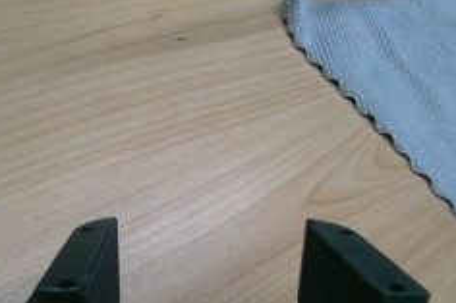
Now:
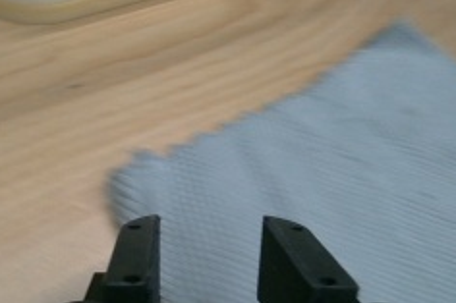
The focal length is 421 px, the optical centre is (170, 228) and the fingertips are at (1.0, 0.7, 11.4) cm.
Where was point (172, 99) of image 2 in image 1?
[263, 57]
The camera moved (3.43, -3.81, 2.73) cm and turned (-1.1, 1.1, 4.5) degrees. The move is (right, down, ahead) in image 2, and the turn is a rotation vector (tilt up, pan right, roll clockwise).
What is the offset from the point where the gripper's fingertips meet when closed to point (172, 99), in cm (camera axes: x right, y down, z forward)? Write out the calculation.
Same point in image 1: (263, 57)
Lens distortion: small
Corrected for the turn = (263, 57) rotated by (1.1, -1.1, -4.5) degrees = (241, 42)
Parallax in x = 241 - 172 = 69 px
Pixels from centre = 241 - 170 = 71 px
Depth = (focal length * move right - pixels from centre * move ahead) / parallax = (421 * 3.43 - 71 * 2.73) / 69 = (1444.03 - 193.83) / 69 = 1250.2 / 69 = 18.1 cm
Right of the camera = (x - centre x) * depth / focal length = (172 - 170) * 18.1 / 421 = 0.1 cm
Down from the camera = (y - centre y) * depth / focal length = (99 - 228) * 18.1 / 421 = -5.5 cm
From the fingertips = (right, down, depth) - fingertips = (0.1, -5.5, 18.1) - (1.0, 0.7, 11.4) = (-0.9, -6.2, 6.7) cm
If I closed now, would that point be between the fingertips? no
